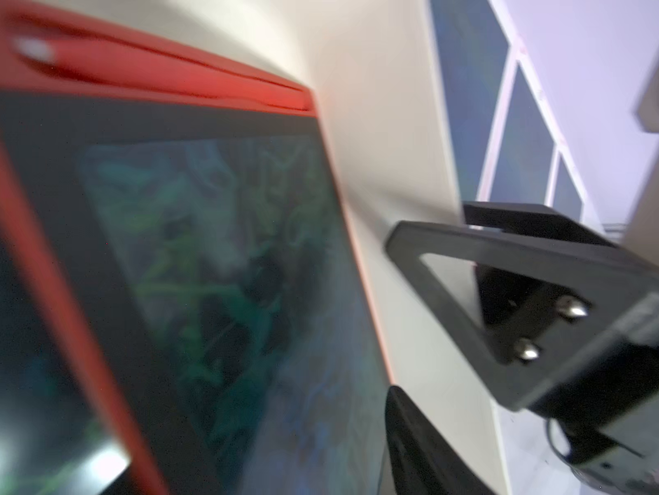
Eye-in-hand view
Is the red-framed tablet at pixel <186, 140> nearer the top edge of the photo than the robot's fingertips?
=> Yes
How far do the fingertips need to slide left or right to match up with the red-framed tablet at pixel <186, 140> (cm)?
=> Left 3.1 centimeters
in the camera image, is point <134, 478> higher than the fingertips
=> No
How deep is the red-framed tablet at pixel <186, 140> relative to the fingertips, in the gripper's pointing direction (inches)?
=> 0.6 inches
